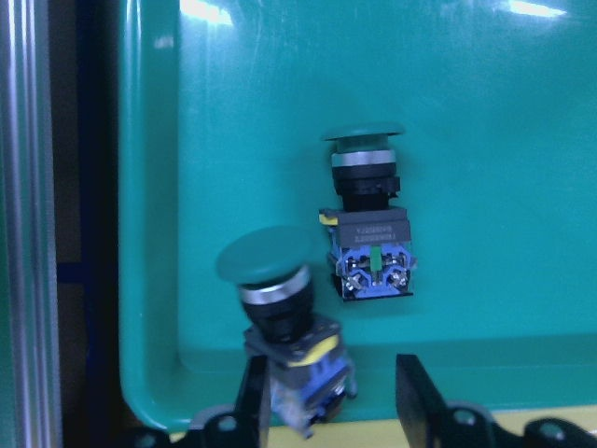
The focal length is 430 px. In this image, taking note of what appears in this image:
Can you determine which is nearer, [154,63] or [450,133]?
[154,63]

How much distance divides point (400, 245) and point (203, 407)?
4.20 inches

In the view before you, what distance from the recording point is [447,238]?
225 mm

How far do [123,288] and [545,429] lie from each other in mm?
161

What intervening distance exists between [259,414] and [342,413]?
9.5 centimetres

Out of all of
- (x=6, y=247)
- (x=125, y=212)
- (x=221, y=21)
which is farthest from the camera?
(x=221, y=21)

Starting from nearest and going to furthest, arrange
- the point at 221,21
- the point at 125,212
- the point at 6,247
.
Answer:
the point at 6,247
the point at 125,212
the point at 221,21

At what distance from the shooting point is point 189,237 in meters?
0.21

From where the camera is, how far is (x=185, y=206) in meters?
0.21

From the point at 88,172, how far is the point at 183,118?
2.06 inches

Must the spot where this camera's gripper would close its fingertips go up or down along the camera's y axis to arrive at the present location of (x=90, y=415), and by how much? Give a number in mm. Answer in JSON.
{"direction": "down", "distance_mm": 36}

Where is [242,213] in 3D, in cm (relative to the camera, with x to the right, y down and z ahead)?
(-2.9, -0.5, 21.5)

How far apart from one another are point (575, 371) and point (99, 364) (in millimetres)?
243

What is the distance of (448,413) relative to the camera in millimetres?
117

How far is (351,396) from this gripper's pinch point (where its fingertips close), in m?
0.05

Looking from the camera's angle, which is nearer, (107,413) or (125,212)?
(125,212)

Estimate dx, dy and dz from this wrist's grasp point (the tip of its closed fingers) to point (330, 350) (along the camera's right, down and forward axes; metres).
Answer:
(0.001, -0.004, 0.025)

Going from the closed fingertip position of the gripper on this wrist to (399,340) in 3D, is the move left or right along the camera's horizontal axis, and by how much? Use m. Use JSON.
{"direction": "right", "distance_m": 0.040}

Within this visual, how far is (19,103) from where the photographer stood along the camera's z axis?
0.14m

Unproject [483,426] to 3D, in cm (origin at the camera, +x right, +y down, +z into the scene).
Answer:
(4.9, 5.4, 11.5)

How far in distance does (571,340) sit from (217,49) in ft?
0.78

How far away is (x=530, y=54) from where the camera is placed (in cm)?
22.3

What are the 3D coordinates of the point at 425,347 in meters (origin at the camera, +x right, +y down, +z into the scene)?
(0.065, 0.064, 0.226)

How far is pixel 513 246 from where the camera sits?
228 mm

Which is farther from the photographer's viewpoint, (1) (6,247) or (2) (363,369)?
(2) (363,369)

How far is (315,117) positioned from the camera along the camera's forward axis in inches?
8.49

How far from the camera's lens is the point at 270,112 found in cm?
21.4
